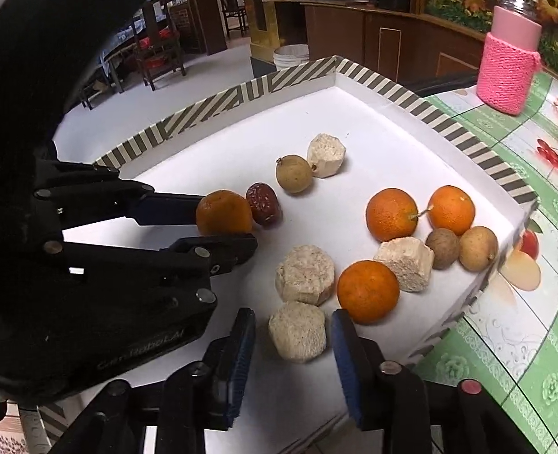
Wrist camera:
- distance camera to the spot at pixel <72, 139>: 2190 millimetres
- distance camera to the spot at pixel <292, 383>: 117 millimetres
- distance camera to the spot at pixel <187, 367>: 73 millimetres
- distance camera to the spot at pixel <55, 255>: 65 millimetres
- distance camera to the spot at pixel <64, 167>: 112 millimetres
